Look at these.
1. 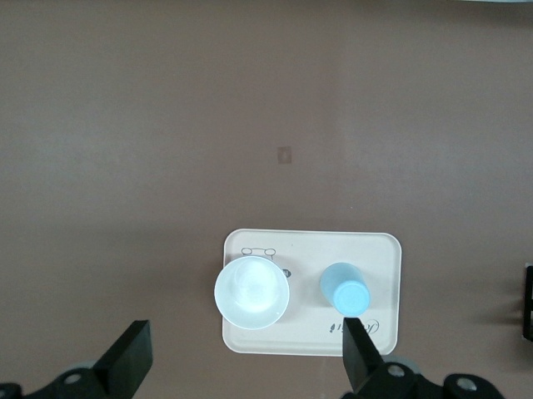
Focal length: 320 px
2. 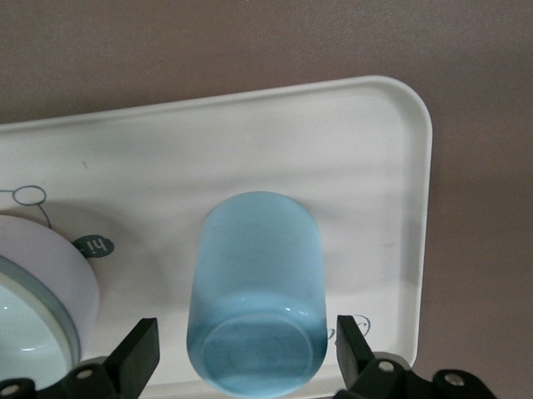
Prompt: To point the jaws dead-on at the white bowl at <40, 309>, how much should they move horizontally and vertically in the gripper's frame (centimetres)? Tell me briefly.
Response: Approximately 9.2 cm to the left and 1.6 cm up.

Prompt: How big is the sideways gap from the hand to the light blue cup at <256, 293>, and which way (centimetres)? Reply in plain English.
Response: 0.6 cm to the right to line up with the light blue cup at <256, 293>.

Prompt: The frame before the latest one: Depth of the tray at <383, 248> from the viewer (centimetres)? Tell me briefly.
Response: The depth is 56.0 cm.

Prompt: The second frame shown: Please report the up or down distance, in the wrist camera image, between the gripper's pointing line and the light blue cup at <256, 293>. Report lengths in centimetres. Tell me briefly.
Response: Shift 3.3 cm up to line up.

